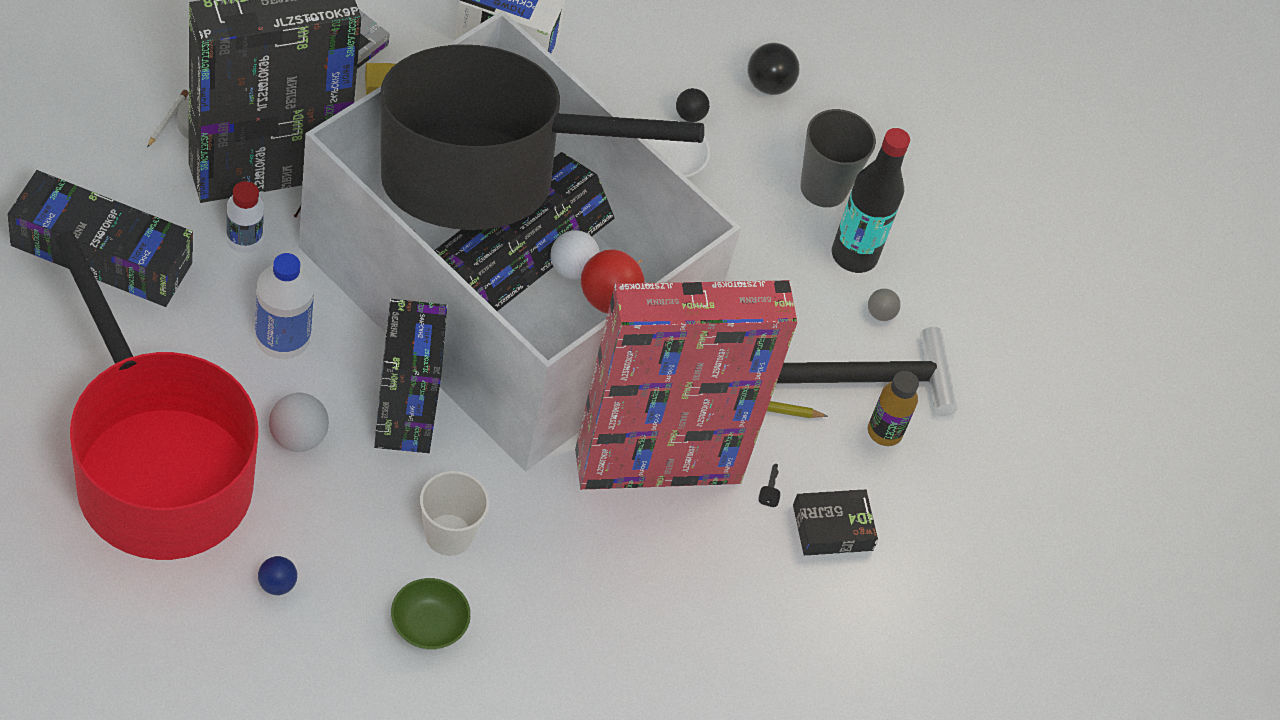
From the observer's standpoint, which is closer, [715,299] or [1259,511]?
[715,299]

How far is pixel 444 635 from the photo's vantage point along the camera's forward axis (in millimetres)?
2828

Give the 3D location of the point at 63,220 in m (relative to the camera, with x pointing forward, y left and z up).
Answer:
(2.980, 0.663, 0.160)

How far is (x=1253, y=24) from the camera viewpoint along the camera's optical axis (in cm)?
351.6

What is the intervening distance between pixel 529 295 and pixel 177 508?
1.817ft

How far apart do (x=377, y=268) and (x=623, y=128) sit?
0.338m

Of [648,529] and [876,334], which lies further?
[876,334]

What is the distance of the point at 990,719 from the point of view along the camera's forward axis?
287.4 centimetres

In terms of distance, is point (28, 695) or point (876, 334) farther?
point (876, 334)

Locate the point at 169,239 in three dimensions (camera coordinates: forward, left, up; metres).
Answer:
(2.987, 0.542, 0.139)

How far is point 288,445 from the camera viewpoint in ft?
9.501

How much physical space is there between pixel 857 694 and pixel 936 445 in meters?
0.351

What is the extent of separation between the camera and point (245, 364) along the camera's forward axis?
2986 mm

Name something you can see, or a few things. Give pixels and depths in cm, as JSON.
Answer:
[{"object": "ball", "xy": [692, 105], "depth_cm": 324.6}, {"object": "box", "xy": [102, 237], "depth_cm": 297.5}]

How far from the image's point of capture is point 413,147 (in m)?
2.832

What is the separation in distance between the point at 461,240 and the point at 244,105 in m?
0.297

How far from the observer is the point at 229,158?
3046 millimetres

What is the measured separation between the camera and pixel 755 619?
2.900 metres
